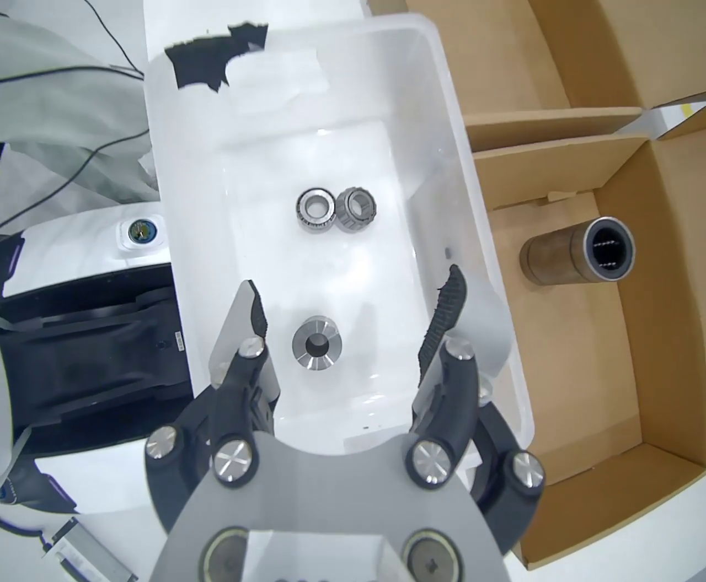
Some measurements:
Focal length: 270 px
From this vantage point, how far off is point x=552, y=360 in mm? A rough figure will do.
255
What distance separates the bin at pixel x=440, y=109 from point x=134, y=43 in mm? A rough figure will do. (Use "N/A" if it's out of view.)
1331
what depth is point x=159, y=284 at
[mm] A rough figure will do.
552
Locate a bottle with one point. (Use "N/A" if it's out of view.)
N/A
